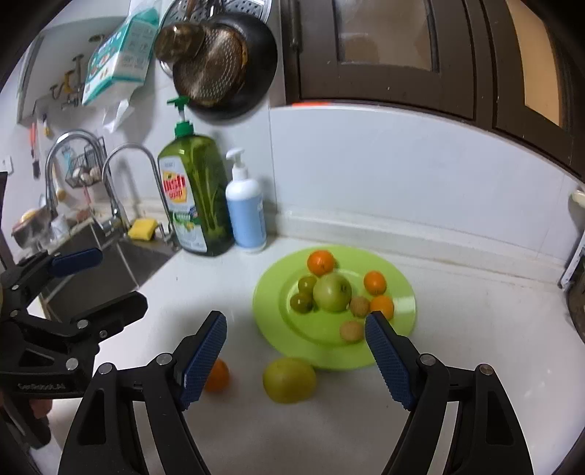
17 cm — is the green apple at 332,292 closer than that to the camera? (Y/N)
N
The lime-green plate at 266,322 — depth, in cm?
Estimated at 26.7 cm.
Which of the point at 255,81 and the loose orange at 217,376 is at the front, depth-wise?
The loose orange at 217,376 is in front.
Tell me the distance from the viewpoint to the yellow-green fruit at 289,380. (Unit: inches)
The yellow-green fruit at 289,380 sits about 6.9 in away.
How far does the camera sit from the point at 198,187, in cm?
Roughly 32.9 cm.
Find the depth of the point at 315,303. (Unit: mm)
Depth: 301 mm.
